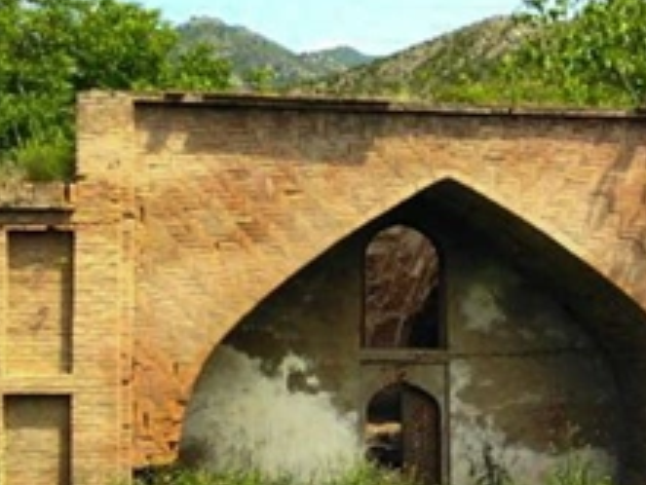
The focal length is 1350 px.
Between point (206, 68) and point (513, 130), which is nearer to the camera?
point (513, 130)

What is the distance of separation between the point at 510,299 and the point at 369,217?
2724 mm

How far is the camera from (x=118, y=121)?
38.3 feet

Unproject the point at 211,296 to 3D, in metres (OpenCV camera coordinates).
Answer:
(-0.94, 0.47, 11.76)

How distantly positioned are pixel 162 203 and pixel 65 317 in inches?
49.3

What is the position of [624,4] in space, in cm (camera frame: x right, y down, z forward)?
(406, -322, 1804)

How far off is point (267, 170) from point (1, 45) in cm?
2034

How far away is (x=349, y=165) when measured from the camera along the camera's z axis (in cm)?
1199

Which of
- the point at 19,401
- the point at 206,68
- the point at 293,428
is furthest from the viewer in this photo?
the point at 206,68

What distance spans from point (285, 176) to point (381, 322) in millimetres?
5447

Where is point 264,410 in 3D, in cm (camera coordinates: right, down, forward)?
(-57, 167, 1347)

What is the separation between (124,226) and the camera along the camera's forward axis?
11613mm

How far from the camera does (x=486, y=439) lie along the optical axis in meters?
13.9

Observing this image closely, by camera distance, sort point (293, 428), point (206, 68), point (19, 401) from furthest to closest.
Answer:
1. point (206, 68)
2. point (293, 428)
3. point (19, 401)

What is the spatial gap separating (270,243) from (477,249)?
2.99 metres

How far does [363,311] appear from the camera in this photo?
546 inches

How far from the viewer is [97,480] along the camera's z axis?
11.5 m

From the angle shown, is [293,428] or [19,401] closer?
[19,401]

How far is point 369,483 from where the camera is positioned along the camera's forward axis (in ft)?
40.5

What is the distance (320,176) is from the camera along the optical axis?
1195 centimetres

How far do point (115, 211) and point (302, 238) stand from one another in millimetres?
1592

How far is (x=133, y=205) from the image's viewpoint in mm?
11653
